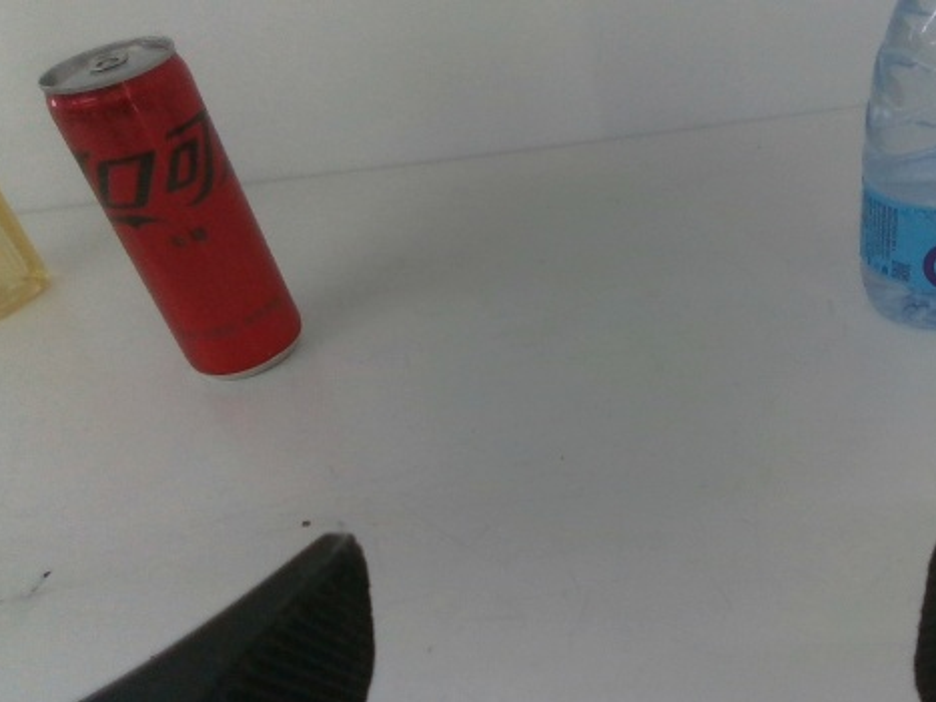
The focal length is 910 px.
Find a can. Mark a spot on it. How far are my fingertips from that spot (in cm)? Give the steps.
Where the fingertips would meet: at (648, 600), depth ≈ 11.9 cm
Can: at (173, 211), depth ≈ 38.3 cm
Ahead = object depth − fingertip depth = 38.3 − 11.9 = 26.4 cm
Right of the fingertips ≈ -18.5 cm
Down from the fingertips ≈ -9.3 cm
Total distance = √(ahead² + right² + down²) = √(26.4² + (-18.5)² + (-9.3)²) = 33.6 cm
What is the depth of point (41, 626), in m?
0.330
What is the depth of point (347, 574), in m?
0.106
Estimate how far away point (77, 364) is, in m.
0.470
